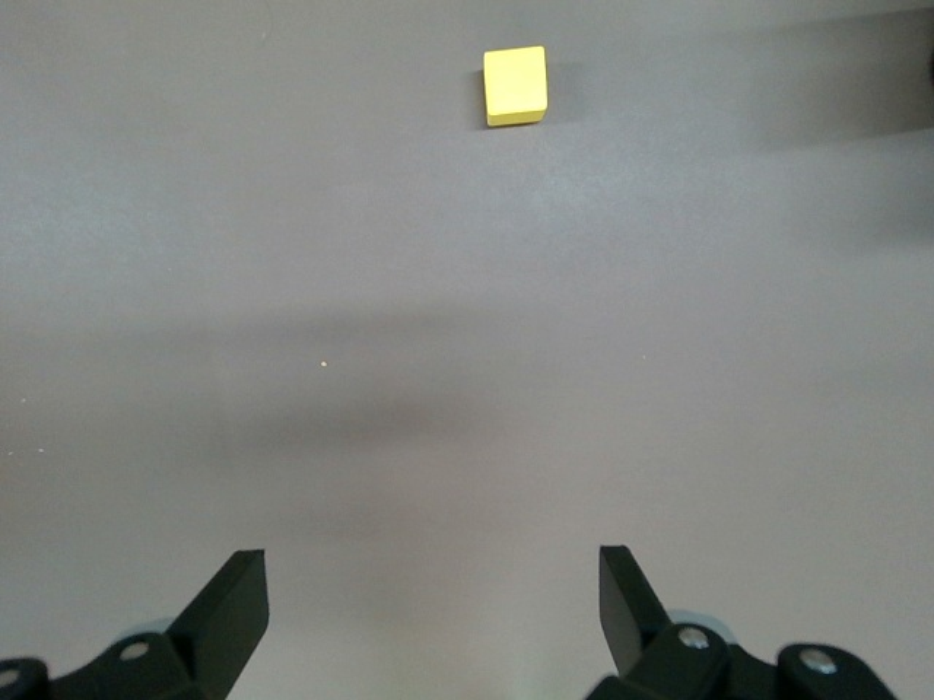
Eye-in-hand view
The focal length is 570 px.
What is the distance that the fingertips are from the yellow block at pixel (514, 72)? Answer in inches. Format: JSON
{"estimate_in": 16.2}
